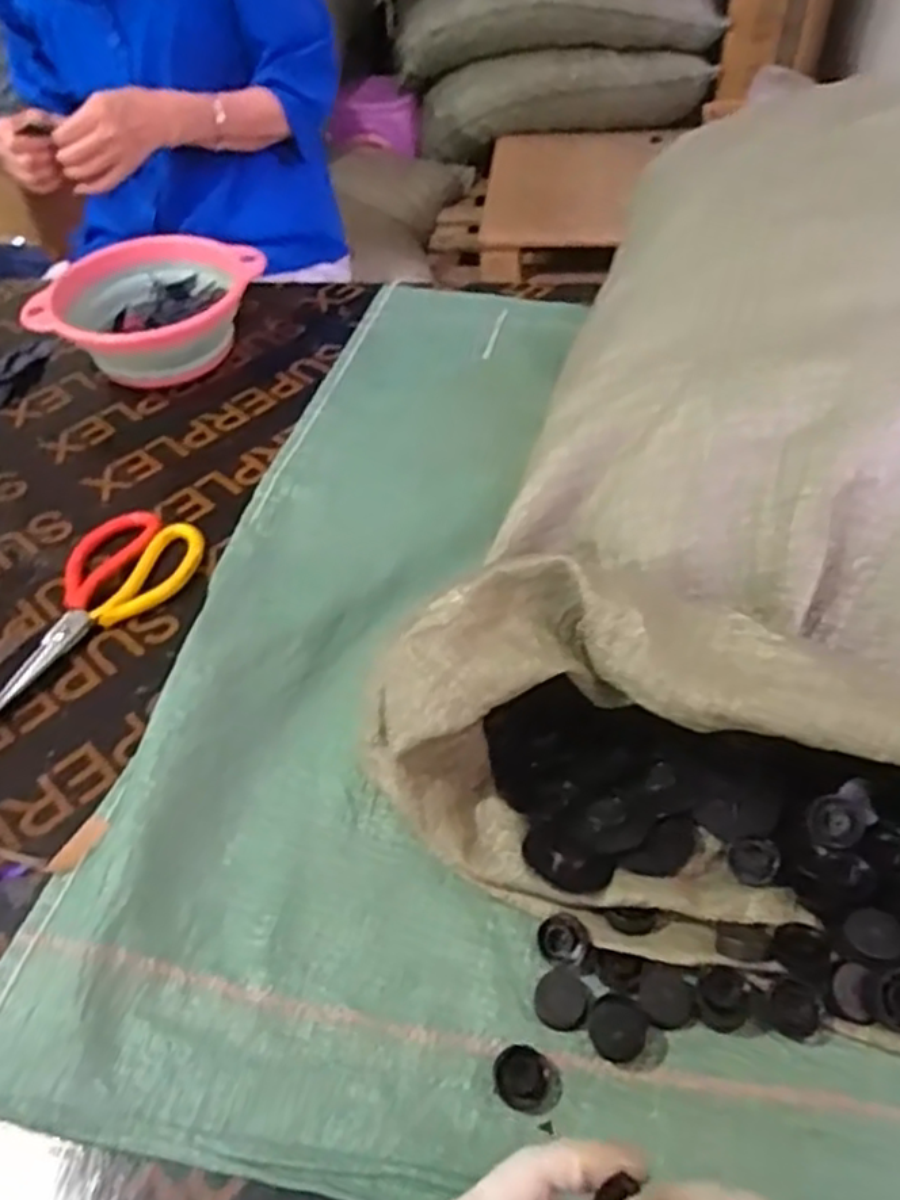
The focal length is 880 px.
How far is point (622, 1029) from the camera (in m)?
0.44
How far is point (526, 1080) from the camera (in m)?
0.43
